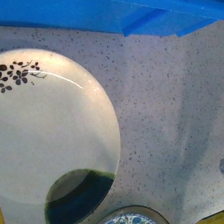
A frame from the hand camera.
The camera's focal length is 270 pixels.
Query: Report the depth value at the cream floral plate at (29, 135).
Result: 22.5 cm
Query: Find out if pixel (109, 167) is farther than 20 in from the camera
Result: no
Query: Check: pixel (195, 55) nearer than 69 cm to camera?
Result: yes
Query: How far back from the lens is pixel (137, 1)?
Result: 19.8 cm
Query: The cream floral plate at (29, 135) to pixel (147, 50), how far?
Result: 18.5 cm
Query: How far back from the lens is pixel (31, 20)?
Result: 22.5 cm
